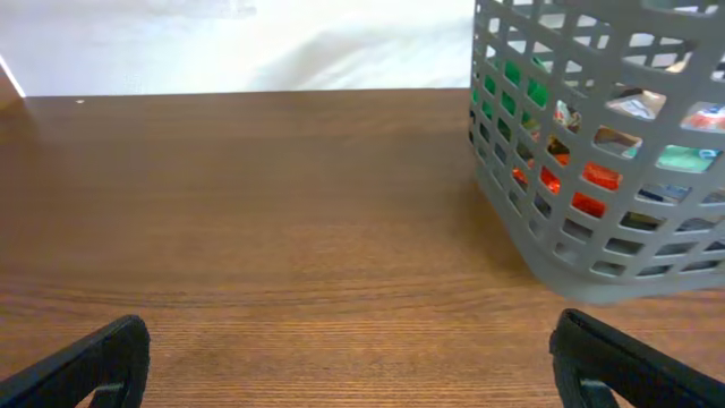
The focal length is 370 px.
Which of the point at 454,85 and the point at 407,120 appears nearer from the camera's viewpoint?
the point at 407,120

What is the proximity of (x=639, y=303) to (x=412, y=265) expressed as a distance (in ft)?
0.57

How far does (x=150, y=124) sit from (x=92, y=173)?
0.404 feet

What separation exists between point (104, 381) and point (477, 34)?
33.4cm

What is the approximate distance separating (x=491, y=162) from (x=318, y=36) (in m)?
0.36

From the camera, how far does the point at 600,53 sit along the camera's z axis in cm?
17.2

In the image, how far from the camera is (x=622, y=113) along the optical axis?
0.572ft

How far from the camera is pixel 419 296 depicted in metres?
0.29

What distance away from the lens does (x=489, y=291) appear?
0.29m

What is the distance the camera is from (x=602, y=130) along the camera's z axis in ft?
0.68

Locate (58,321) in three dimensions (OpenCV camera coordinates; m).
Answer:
(-0.230, 0.088, 0.274)

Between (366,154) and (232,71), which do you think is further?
(232,71)

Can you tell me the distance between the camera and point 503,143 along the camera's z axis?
29.6 cm

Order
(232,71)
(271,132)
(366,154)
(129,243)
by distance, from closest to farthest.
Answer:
(129,243) → (366,154) → (271,132) → (232,71)

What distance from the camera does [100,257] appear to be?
32.3cm

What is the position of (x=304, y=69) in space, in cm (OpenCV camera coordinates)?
(-9.4, -21.3, 58.0)

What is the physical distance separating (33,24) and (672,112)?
0.76 meters

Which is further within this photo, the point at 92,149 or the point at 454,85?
the point at 454,85

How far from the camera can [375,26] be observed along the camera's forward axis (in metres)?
0.54

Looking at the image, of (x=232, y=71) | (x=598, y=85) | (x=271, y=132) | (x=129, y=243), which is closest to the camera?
(x=598, y=85)

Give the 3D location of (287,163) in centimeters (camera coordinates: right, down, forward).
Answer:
(-9.0, -4.8, 43.4)

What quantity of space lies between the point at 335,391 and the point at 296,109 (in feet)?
1.36

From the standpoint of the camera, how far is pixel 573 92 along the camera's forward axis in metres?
0.19
